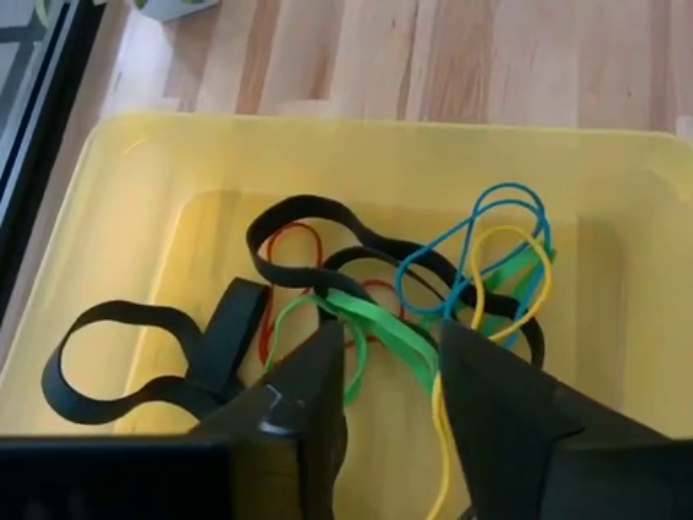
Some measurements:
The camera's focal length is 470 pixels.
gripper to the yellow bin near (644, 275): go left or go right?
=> Right
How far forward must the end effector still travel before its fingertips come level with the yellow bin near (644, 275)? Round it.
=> 10 centimetres
